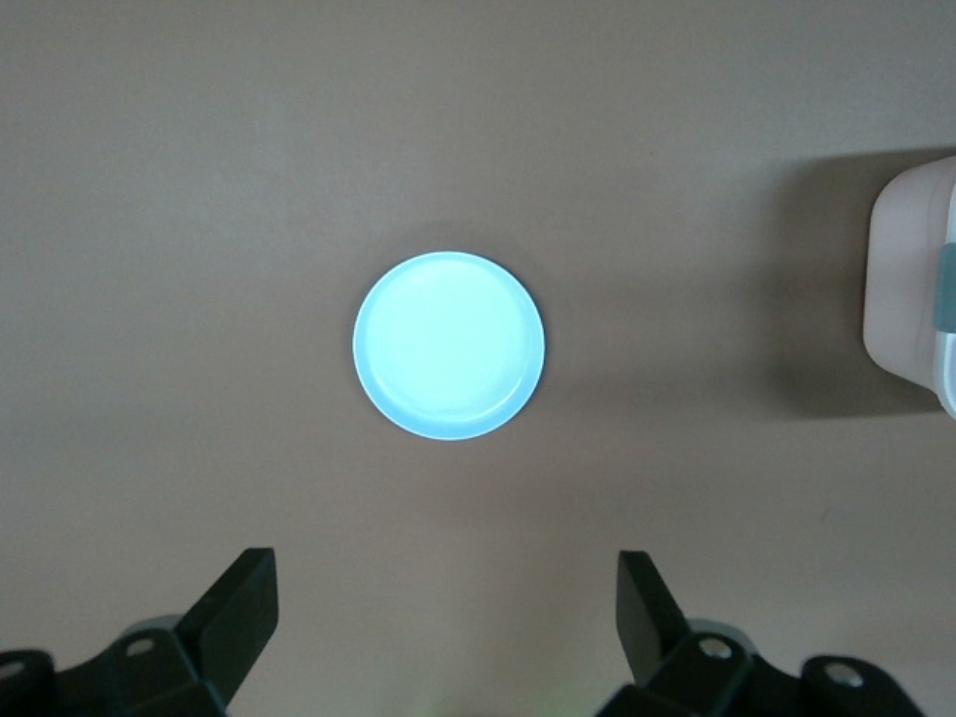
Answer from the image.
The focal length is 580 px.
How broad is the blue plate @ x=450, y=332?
18.6 cm
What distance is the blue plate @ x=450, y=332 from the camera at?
57.5 cm
